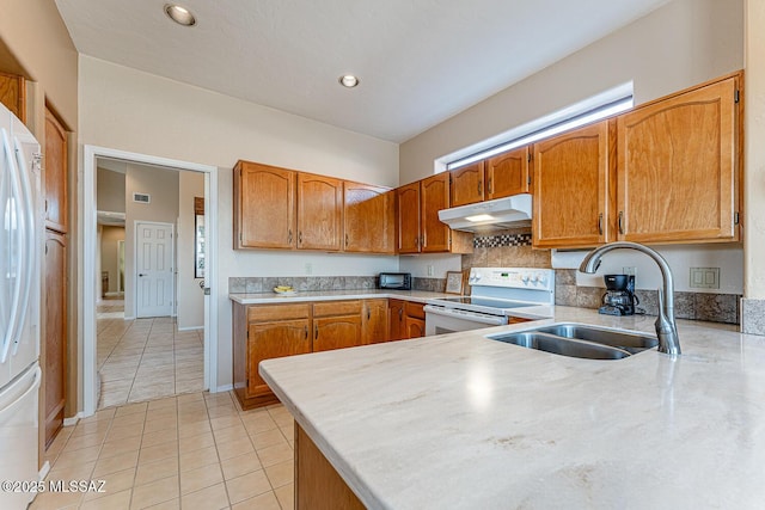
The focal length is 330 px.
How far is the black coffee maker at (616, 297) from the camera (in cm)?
202.9
